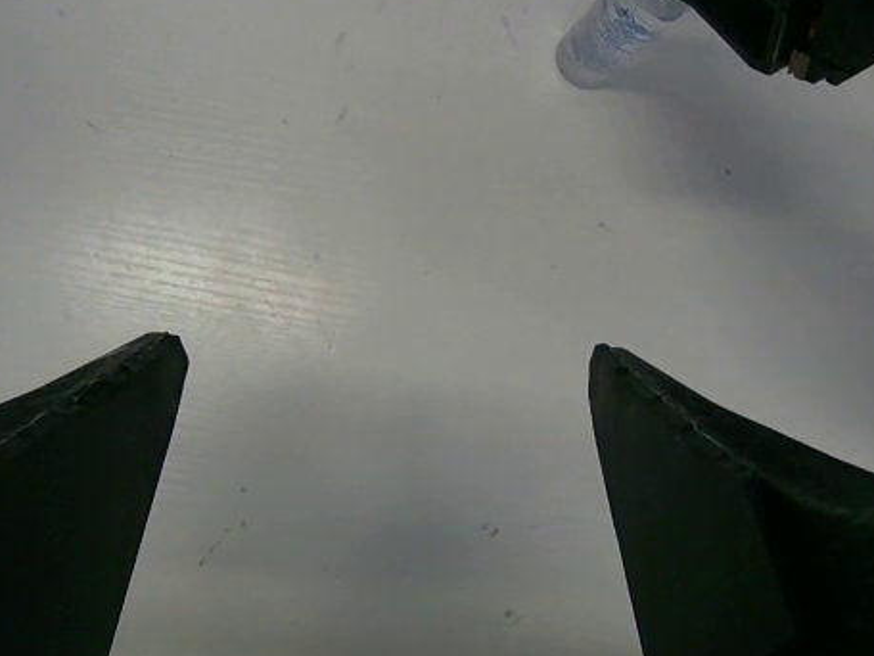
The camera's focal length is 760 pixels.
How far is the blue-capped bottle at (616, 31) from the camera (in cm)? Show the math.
Actual size ≈ 3.2 cm
Edges: (593, 4), (637, 54)
Apparent size = √((637 - 593)² + (54 - 4)²) = 67 px
Depth = focal length × actual size / apparent size = 760 × 3.2 / 67 = 36.3 cm
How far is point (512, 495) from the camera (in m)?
0.364
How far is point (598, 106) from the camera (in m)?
0.391
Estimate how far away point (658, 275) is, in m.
0.386
